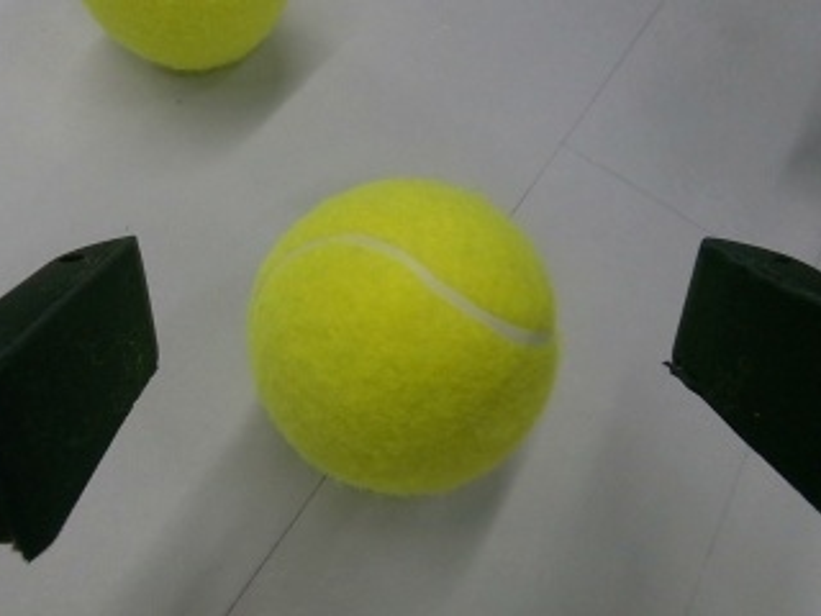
Would a 0.1 m slot accommodate the tennis ball at column 404, row 337 widthwise?
yes
